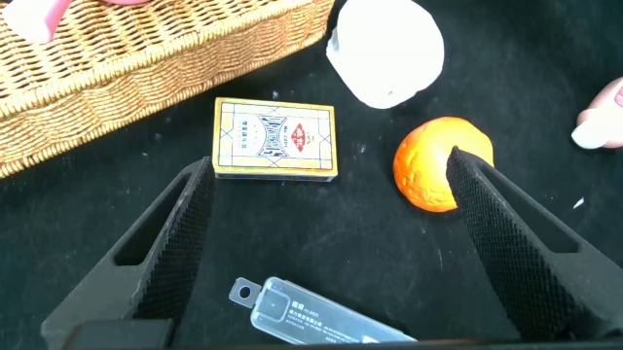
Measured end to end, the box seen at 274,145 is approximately nine centimetres.
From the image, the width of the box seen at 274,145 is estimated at six centimetres.
